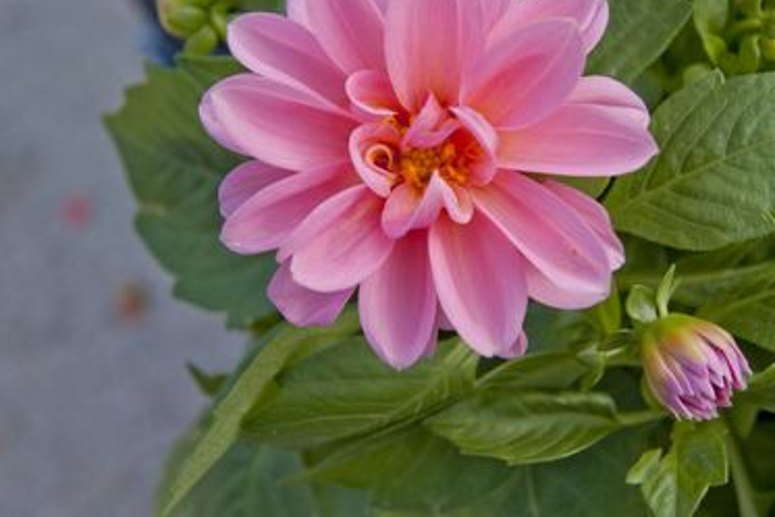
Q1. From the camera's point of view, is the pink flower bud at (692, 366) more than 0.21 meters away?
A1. Yes

